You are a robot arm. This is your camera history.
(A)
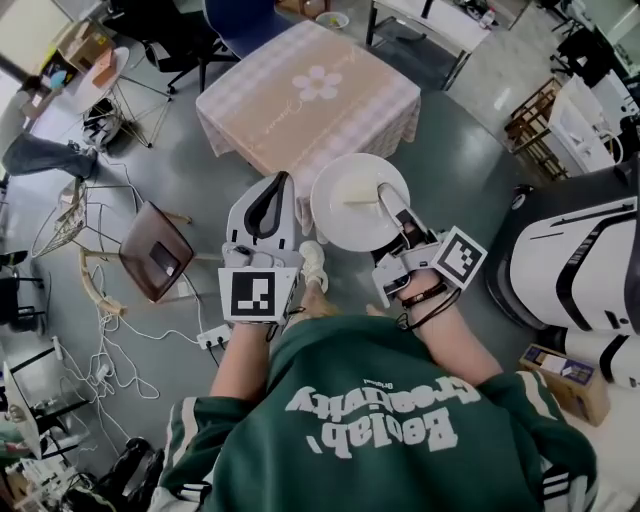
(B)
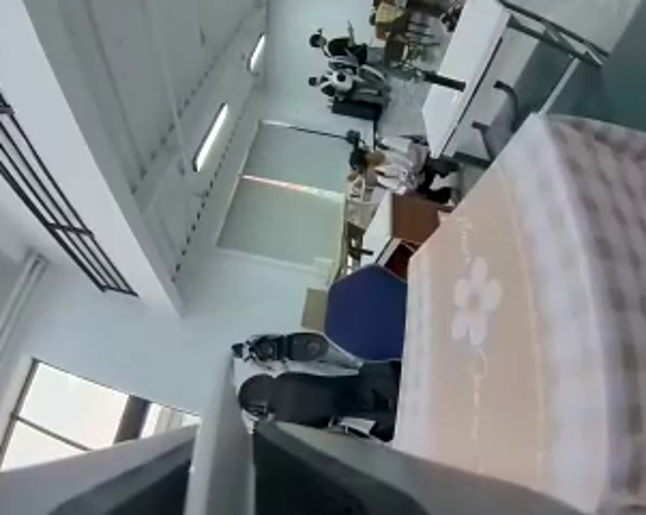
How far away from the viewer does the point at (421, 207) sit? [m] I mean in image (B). 2.18 m.
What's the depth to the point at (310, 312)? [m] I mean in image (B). 4.21 m.
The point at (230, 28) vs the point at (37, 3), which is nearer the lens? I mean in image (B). The point at (37, 3).
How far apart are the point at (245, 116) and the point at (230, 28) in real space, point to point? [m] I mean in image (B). 1.76 m.
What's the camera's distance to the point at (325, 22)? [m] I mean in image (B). 4.91 m.
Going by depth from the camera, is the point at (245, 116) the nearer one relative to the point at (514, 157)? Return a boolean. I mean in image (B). False
